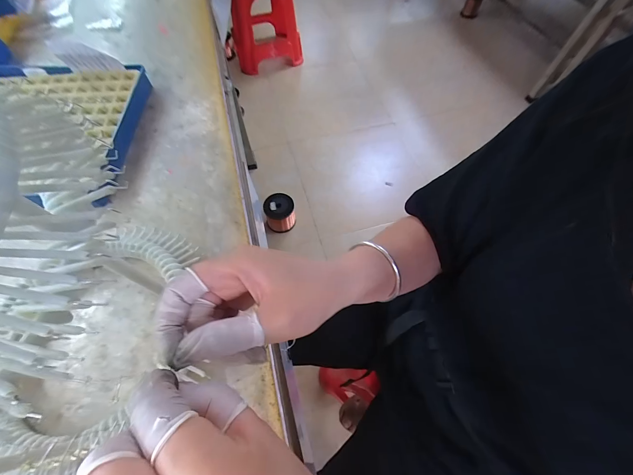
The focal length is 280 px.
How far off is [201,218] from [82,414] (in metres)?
0.235

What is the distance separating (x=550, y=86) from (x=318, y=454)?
6.092 feet

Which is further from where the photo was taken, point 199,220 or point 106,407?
point 199,220

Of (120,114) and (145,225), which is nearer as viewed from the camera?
(145,225)

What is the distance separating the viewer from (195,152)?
1.423 ft

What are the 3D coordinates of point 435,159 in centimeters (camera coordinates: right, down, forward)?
(64.7, -42.4, 150.5)

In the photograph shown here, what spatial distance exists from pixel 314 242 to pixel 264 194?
1.157 ft

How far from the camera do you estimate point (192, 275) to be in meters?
0.156

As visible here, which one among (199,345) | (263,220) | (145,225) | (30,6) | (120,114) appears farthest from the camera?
(263,220)

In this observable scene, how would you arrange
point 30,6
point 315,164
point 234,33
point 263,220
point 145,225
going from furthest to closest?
1. point 234,33
2. point 315,164
3. point 263,220
4. point 30,6
5. point 145,225

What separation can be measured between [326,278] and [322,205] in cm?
107.1

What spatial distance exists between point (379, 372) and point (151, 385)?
1.394 ft

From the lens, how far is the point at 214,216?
37.3 cm

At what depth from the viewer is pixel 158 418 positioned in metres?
0.100

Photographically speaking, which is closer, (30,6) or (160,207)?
(160,207)

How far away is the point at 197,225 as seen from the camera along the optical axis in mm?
367

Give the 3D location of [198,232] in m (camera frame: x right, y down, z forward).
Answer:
(-0.156, -0.007, 0.363)

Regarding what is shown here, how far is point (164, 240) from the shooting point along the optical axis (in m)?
0.348

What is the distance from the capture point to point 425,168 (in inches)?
56.77

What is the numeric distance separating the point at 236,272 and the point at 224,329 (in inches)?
1.25

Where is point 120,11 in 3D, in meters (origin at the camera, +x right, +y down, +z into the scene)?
(-0.486, -0.562, 0.686)

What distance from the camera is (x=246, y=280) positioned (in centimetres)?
16.2

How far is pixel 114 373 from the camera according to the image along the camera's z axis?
0.286 meters
